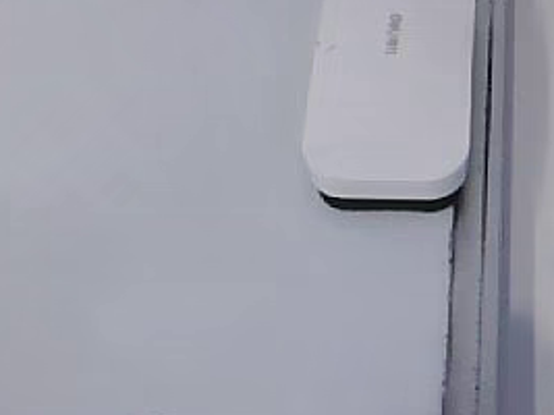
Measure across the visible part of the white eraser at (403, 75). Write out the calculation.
True span ≈ 6.1 cm
Edge pixels: (313, 71), (470, 78)
Apparent span = √((470 - 313)² + (78 - 71)²) = 157 px
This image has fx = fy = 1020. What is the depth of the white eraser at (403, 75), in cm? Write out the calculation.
Depth = focal length × true span / apparent span = 1020 × 6.1 / 157 = 39.6 cm
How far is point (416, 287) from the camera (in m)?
0.361
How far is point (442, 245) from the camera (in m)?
0.372
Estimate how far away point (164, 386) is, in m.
0.343
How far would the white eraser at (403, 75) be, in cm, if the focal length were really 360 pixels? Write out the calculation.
Depth = focal length × true span / apparent span = 360 × 6.1 / 157 = 14.0 cm
